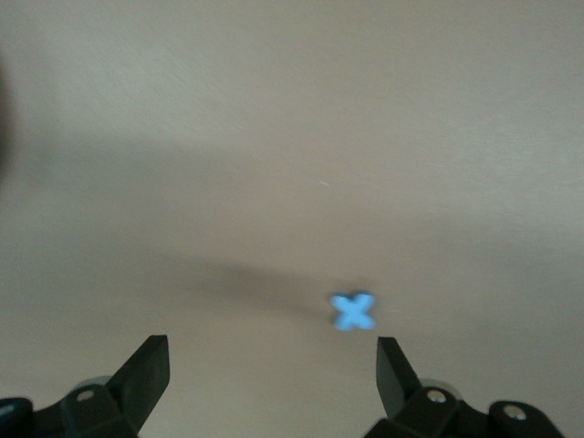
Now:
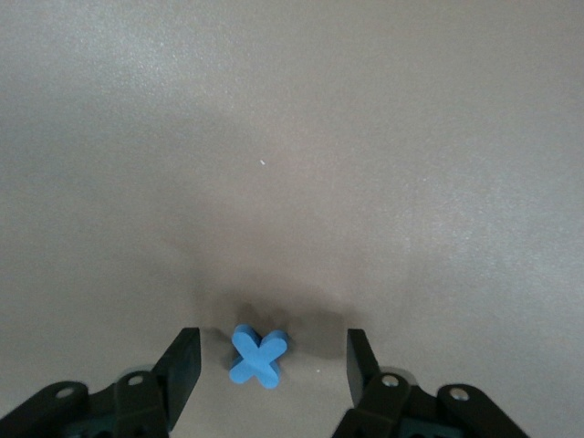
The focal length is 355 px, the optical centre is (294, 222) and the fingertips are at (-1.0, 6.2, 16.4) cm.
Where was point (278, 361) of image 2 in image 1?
[371, 311]
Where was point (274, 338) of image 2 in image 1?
[363, 295]
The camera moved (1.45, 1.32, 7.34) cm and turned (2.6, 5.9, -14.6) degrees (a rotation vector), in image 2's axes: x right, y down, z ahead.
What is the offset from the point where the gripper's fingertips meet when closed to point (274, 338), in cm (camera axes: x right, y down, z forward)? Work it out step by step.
Same point in image 1: (363, 295)
Lens distortion: small
Without the rotation = (363, 295) rotated by (-2.6, -5.9, 14.6) degrees = (304, 321)
Parallax in x = 304 - 274 = 30 px
Pixels from centre = 304 - 294 = 10 px
Depth = (focal length * move right - pixels from centre * move ahead) / parallax = (355 * 1.45 - 10 * 7.34) / 30 = (514.75 - 73.4) / 30 = 441.35 / 30 = 14.7 cm
Right of the camera = (x - centre x) * depth / focal length = (274 - 294) * 14.7 / 355 = -0.8 cm
Down from the camera = (y - centre y) * depth / focal length = (338 - 222) * 14.7 / 355 = 4.8 cm
Offset = (right, down, depth) - fingertips = (-0.8, 4.8, 14.7) - (-1.0, 6.2, 16.4) = (0.2, -1.4, -1.7) cm
Would closing now pinch that exact spot? maybe
